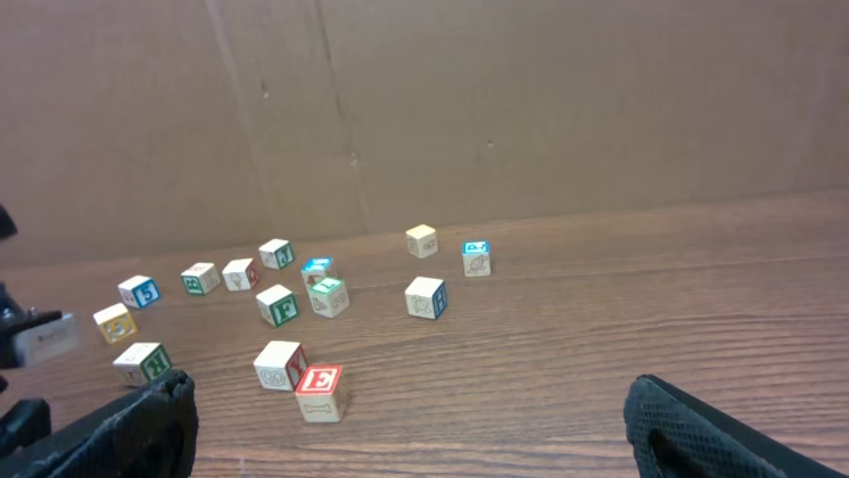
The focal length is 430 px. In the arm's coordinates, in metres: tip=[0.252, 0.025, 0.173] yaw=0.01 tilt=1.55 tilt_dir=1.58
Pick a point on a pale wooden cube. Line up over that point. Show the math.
Pale wooden cube: pixel (281, 360)
Going straight down, the gripper lands: below the picture
Error right in the picture ~ -0.144 m
Error up in the picture ~ 0.210 m
Picture right, in the arm's axes = (cos(yaw), sin(yaw)) = (cos(0.01), sin(0.01)) = (1.000, 0.010)
Picture up, in the arm's axes = (-sin(yaw), cos(yaw)) = (-0.010, 1.000)
Move = error right * picture right + error up * picture up = -0.144 * (1.000, 0.010) + 0.210 * (-0.010, 1.000) = (-0.146, 0.209) m
New position = tip + move = (0.252, 0.025) + (-0.146, 0.209) = (0.106, 0.234) m
Distance to move = sqrt((-0.146)**2 + 0.209**2) = 0.255 m
Lined up before moving (within 0.02 m)? 0.255 >= 0.02, so no
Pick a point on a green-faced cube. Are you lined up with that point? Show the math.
Green-faced cube: pixel (275, 299)
Going straight down, the gripper lands: below the picture
Error right in the picture ~ -0.182 m
Error up in the picture ~ 0.311 m
Picture right, in the arm's axes = (cos(yaw), sin(yaw)) = (cos(0.01), sin(0.01)) = (1.000, 0.010)
Picture up, in the arm's axes = (-sin(yaw), cos(yaw)) = (-0.010, 1.000)
Move = error right * picture right + error up * picture up = -0.182 * (1.000, 0.010) + 0.311 * (-0.010, 1.000) = (-0.185, 0.309) m
New position = tip + move = (0.252, 0.025) + (-0.185, 0.309) = (0.067, 0.334) m
Distance to move = sqrt((-0.185)**2 + 0.309**2) = 0.360 m
Lined up (within 0.02 m)? 0.360 >= 0.02, so no
